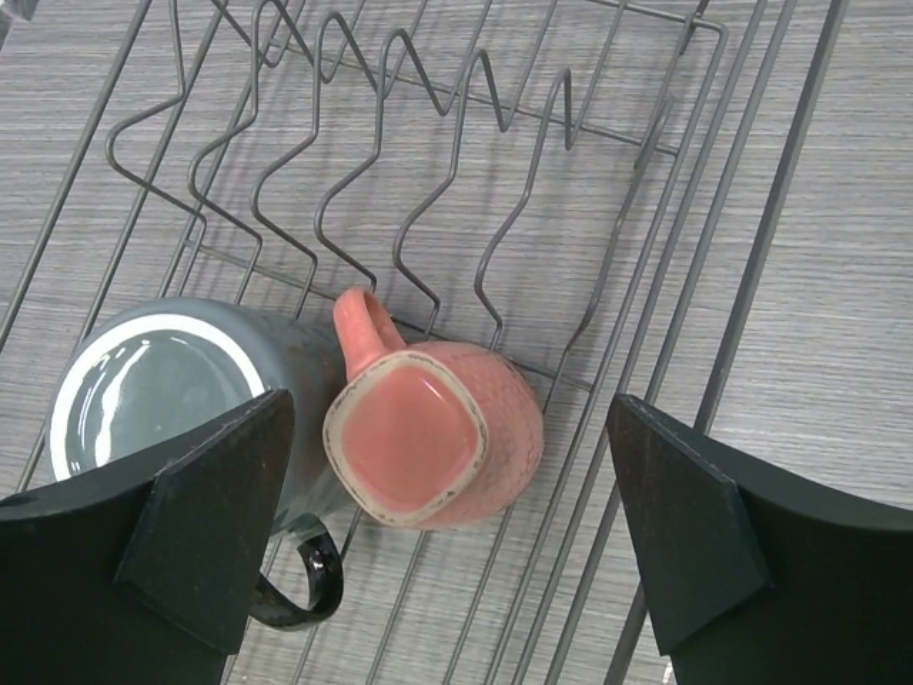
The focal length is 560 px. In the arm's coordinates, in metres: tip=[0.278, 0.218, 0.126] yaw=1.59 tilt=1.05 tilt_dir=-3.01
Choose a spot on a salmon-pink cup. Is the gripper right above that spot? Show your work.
Salmon-pink cup: pixel (435, 443)
Where the gripper would land: (448, 409)
Error right in the picture ≈ -0.003 m
Error up in the picture ≈ -0.009 m
Picture right, in the arm's axes = (cos(yaw), sin(yaw)) = (cos(1.59), sin(1.59)) = (-0.019, 1.000)
Picture up, in the arm's axes = (-sin(yaw), cos(yaw)) = (-1.000, -0.019)
Move = error right × picture right + error up × picture up = -0.003 × (-0.019, 1.000) + (-0.009) × (-1.000, -0.019) = (0.009, -0.003) m
Target = tip + move = (0.278, 0.218) + (0.009, -0.003) = (0.287, 0.215) m
Distance to move = √(0.009² + (-0.003)²) = 0.009 m
Lined up (within 0.02 m)? 0.009 < 0.02, so yes
